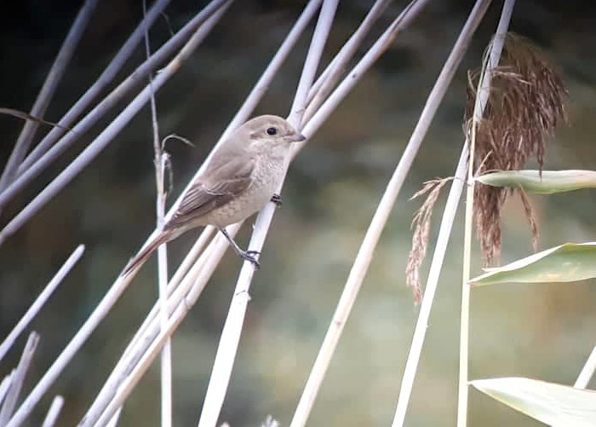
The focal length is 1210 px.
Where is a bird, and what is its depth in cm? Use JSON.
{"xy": [232, 183], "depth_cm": 84.0}
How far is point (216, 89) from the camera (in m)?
0.987
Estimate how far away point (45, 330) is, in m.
0.960
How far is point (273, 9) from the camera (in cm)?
97.9
